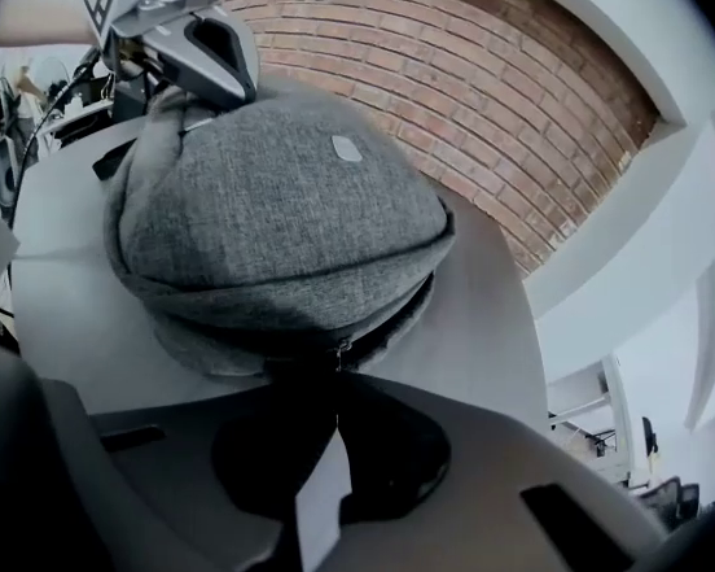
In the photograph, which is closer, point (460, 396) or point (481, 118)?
point (460, 396)

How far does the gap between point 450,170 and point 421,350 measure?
57.3 cm

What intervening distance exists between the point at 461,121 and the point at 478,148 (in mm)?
90

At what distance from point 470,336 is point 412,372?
0.101 m

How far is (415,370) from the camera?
166 millimetres

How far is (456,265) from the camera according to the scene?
11.60 inches

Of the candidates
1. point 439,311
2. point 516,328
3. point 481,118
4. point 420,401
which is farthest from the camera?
point 481,118

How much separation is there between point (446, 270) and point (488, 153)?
1.519ft

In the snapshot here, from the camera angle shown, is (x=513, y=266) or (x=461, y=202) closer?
(x=513, y=266)

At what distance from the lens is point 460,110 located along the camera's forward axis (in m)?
0.395

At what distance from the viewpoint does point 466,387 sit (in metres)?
0.173

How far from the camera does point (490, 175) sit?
480mm

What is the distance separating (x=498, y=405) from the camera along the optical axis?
0.173 metres

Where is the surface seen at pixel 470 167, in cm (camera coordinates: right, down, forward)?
(34.3, -34.2, 48.9)

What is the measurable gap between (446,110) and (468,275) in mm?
484

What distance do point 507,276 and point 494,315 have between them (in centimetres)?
15.0

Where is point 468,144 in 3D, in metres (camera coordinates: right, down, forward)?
(0.326, -0.395, 0.450)

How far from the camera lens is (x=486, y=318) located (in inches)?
9.70

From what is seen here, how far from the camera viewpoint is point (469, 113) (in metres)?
0.391

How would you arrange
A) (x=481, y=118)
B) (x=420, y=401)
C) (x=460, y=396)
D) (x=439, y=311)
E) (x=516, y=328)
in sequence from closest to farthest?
(x=420, y=401), (x=460, y=396), (x=439, y=311), (x=516, y=328), (x=481, y=118)

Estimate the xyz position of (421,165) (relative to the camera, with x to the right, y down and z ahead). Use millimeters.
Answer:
(205, -369, 538)

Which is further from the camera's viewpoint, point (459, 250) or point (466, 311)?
point (459, 250)

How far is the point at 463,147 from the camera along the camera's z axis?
460 mm
